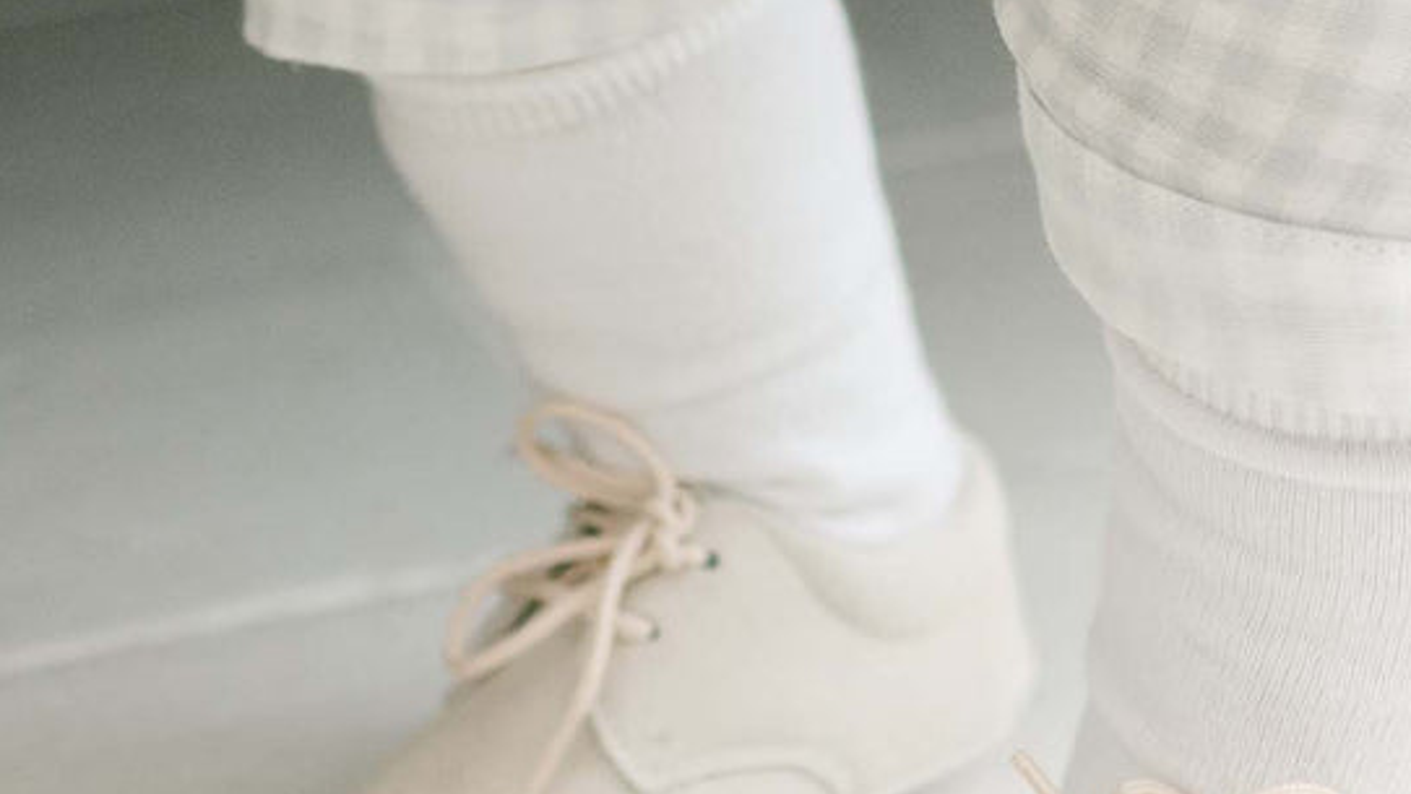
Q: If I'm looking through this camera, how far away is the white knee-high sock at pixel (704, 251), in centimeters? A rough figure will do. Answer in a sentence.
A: The depth is 82 centimetres.
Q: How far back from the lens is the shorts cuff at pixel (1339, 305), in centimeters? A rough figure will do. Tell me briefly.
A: Close to 69 centimetres.
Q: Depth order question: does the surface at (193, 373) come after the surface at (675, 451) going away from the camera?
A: yes
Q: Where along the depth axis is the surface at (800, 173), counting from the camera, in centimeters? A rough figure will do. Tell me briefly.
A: 83 centimetres from the camera.
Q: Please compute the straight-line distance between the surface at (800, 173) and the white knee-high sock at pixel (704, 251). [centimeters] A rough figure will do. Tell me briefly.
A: Just about 2 centimetres.
